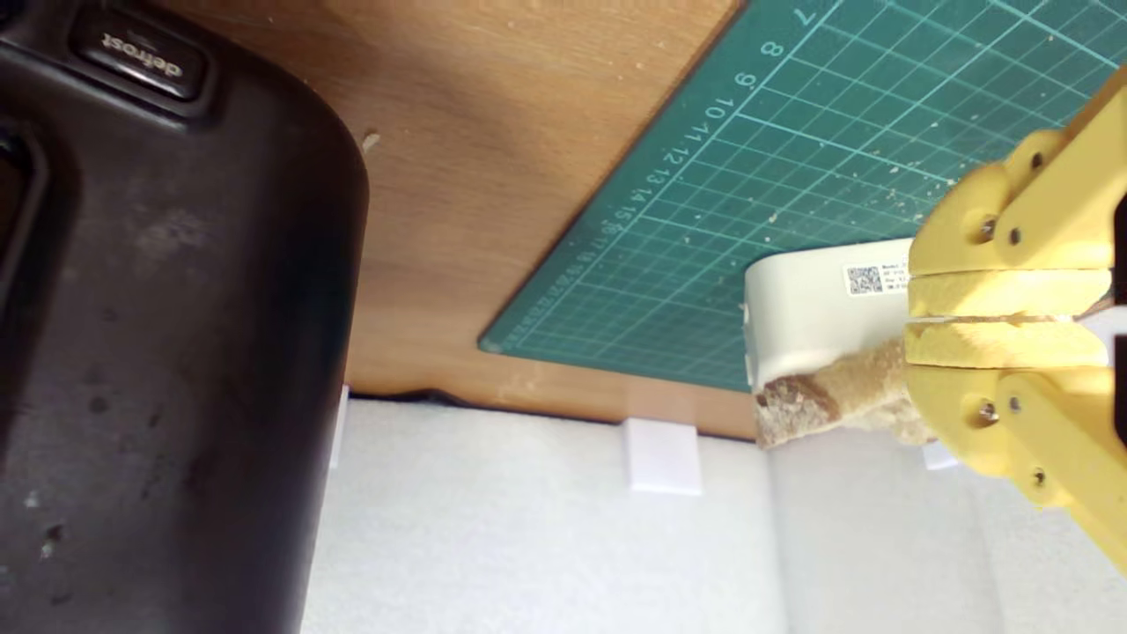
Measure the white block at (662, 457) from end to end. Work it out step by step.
True span: about 6.6 cm
Edge pixels: (662, 421), (662, 492)
Span in pixels = 492 - 421 = 71 px
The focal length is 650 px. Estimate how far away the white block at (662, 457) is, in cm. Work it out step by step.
Distance = focal length * true span / span in pixels = 650 * 6.6 / 71 = 60.4 cm
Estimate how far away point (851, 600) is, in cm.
55.9
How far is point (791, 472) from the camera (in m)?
0.649
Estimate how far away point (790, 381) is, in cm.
31.4
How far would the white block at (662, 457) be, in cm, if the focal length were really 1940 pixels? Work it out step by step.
Distance = focal length * true span / span in pixels = 1940 * 6.6 / 71 = 180.3 cm
